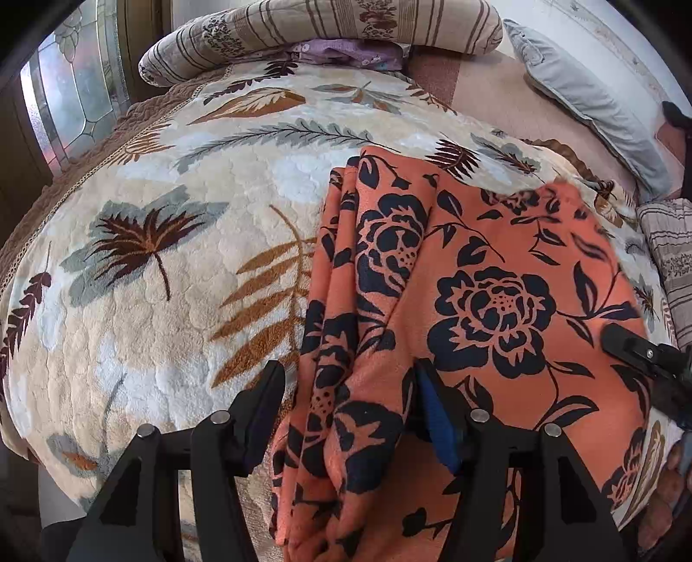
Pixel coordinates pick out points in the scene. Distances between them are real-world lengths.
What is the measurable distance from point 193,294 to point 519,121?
646mm

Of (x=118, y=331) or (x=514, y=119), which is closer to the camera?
(x=118, y=331)

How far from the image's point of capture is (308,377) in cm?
10.8

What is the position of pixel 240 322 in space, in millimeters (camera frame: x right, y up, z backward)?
(-58, -15, -139)

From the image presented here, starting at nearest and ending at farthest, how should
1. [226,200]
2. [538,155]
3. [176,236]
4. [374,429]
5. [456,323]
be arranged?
[374,429]
[456,323]
[176,236]
[226,200]
[538,155]

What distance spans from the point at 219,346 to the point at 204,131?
285 mm

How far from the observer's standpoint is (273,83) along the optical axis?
34.3cm

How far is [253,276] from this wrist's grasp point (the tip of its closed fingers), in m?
0.077

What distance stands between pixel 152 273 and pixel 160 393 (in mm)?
82

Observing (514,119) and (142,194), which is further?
(514,119)

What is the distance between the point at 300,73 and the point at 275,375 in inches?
20.83

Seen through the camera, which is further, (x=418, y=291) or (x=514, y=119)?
(x=514, y=119)

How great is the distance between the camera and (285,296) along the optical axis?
15.2 centimetres

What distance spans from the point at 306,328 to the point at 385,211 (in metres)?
0.069

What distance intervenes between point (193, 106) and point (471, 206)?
0.439 metres

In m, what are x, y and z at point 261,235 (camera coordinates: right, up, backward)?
(-0.057, 0.042, -0.174)

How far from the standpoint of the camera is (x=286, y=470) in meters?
0.087

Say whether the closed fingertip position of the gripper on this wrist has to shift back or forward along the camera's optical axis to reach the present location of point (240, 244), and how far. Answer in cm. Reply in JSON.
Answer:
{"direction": "forward", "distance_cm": 3.6}

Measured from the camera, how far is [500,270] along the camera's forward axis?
123mm

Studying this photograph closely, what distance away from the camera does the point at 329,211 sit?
0.162m

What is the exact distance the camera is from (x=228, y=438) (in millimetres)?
67

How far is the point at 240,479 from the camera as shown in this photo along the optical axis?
3.80 inches

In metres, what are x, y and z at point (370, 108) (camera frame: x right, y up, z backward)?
(0.037, 0.277, -0.319)

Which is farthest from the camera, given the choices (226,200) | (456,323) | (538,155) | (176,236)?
(538,155)

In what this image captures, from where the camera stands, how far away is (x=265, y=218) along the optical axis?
183mm

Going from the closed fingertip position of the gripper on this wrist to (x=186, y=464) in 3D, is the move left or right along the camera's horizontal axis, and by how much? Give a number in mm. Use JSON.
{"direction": "left", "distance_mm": 49}

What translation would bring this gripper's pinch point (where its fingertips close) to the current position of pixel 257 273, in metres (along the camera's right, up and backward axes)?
(-0.054, 0.048, -0.027)
